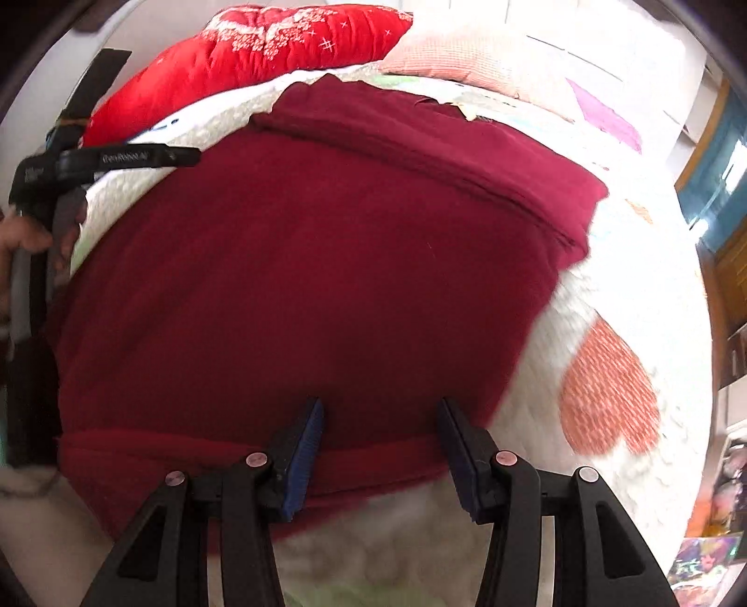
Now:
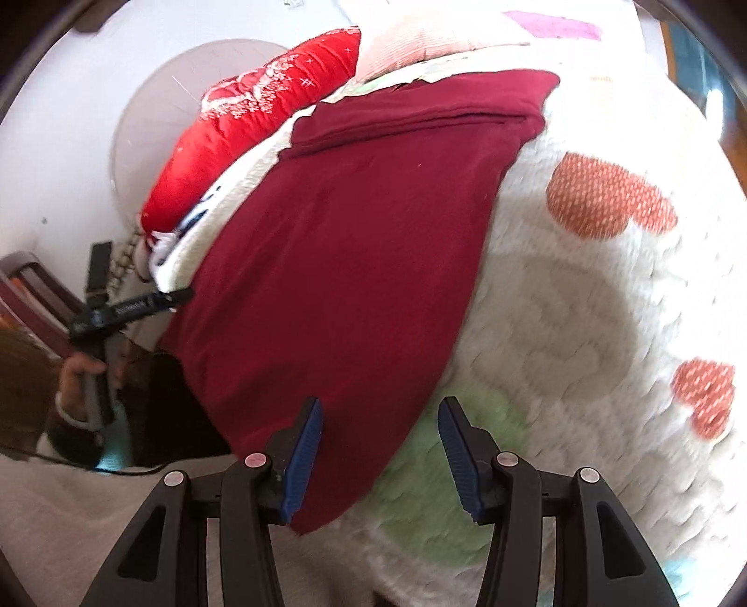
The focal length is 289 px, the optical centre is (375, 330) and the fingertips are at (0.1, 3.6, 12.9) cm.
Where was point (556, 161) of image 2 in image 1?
[585, 323]
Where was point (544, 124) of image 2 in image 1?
[583, 254]
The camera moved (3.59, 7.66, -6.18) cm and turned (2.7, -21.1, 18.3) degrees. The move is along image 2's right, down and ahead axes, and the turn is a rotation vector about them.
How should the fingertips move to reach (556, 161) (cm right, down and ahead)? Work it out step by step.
In image 1: (585, 323)
Lens distortion: large, but it mostly cancels out here
With the camera's turn undone = (585, 323) rotated by (-2.7, 21.1, -18.3) degrees = (796, 218)
Shift in x = 796 - 556 = 240 px
Pixels from centre = 796 - 375 = 421 px
Depth = (focal length × move right - pixels from centre × move ahead) / shift = (289 × 3.59 - 421 × (-6.18)) / 240 = (1037.51 - (-2601.78)) / 240 = 3639.29 / 240 = 15.2 cm
Right of the camera ≈ 13.3 cm
Down from the camera ≈ -12.4 cm
From the fingertips = (right, down, depth) - fingertips = (13.3, -12.4, 15.2) - (0.1, 3.6, 12.9) = (13.2, -16.0, 2.3) cm
Would closing now pinch that exact spot? no
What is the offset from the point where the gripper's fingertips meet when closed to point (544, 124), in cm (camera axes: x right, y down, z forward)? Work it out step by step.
In image 1: (583, 254)
Lens distortion: large, but it mostly cancels out here
With the camera's turn undone = (583, 254) rotated by (-2.7, 21.1, -18.3) degrees = (749, 131)
Shift in x = 749 - 544 = 205 px
Pixels from centre = 749 - 375 = 374 px
Depth = (focal length × move right - pixels from centre × move ahead) / shift = (289 × 3.59 - 374 × (-6.18)) / 205 = (1037.51 - (-2311.32)) / 205 = 3348.83 / 205 = 16.3 cm
Right of the camera ≈ 14.2 cm
Down from the camera ≈ -17.3 cm
From the fingertips = (right, down, depth) - fingertips = (14.2, -17.3, 16.3) - (0.1, 3.6, 12.9) = (14.1, -20.9, 3.4) cm
Would closing now pinch that exact spot? no
